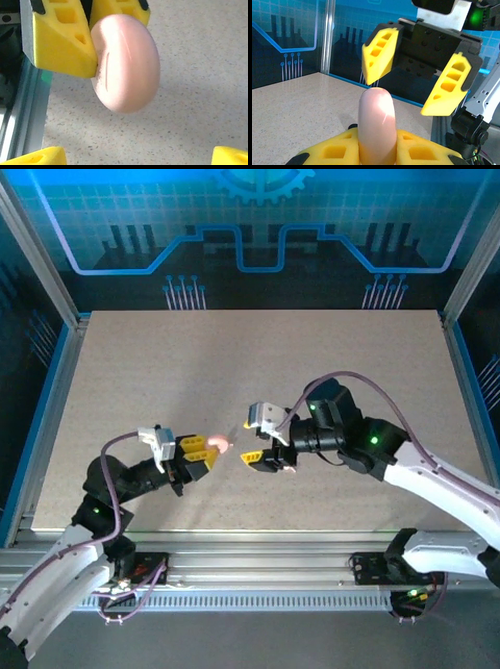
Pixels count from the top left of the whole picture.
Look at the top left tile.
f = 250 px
Measure the width of the case at (127, 64) from the image. Round it.
1 inch
How far does the case at (127, 64) extend at its longest?
(A) 3 inches (B) 2 inches
(B) 2 inches
